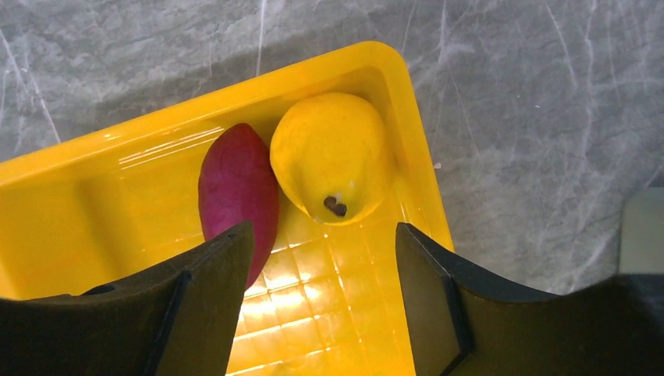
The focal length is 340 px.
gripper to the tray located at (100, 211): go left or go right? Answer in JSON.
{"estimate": "left"}
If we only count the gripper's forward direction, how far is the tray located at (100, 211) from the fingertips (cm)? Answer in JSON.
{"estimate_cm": 5.7}
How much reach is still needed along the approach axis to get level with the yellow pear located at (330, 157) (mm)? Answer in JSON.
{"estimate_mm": 29}
